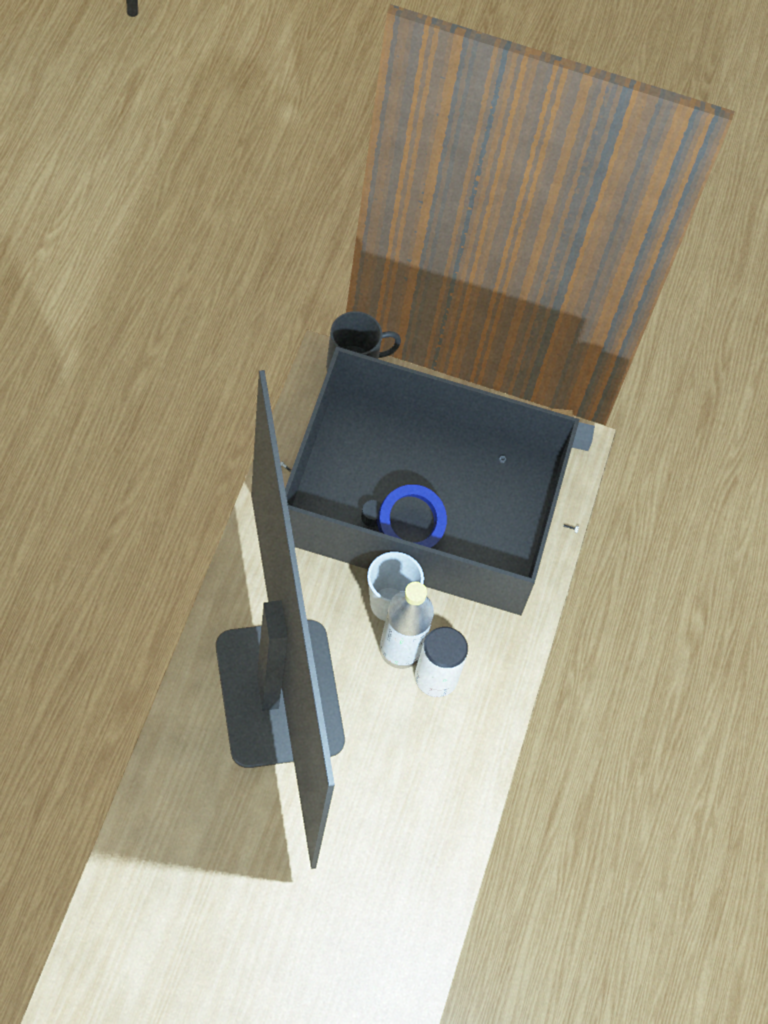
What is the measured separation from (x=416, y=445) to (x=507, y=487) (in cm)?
16.2

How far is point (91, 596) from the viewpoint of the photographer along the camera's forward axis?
3.494m

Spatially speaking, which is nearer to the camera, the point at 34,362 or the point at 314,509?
the point at 314,509

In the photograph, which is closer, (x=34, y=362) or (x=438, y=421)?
(x=438, y=421)

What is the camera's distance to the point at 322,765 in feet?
7.010

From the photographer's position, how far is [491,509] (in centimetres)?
279.5

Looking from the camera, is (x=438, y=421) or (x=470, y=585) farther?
(x=438, y=421)

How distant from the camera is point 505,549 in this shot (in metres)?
2.764

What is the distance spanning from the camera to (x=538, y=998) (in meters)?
3.214

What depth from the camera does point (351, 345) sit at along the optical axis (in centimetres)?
290.9

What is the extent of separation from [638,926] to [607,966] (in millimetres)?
99

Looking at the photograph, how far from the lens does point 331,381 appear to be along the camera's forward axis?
2792mm

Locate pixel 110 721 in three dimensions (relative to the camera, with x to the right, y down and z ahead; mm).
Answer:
(-527, 404, 3379)

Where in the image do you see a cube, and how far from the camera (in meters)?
[583, 436], 2.840 meters

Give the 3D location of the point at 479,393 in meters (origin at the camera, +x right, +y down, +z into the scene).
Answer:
(0.150, -0.186, 2.756)

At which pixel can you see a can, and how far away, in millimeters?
(441, 661), 2536 millimeters

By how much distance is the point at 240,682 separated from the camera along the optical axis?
8.568 feet

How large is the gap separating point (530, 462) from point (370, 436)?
0.263 metres

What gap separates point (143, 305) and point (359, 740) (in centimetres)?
153.4
